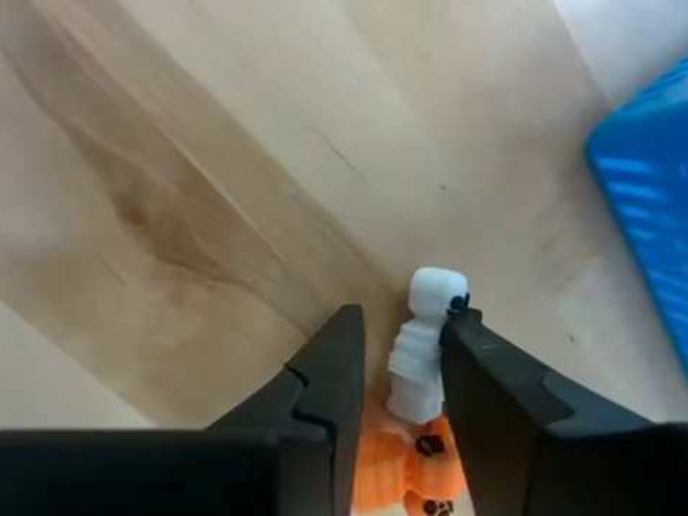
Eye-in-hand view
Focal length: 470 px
how far is the orange trinket at (400, 462) off the gripper centerline, left or right? [centimeters] 0.3 cm to the left.
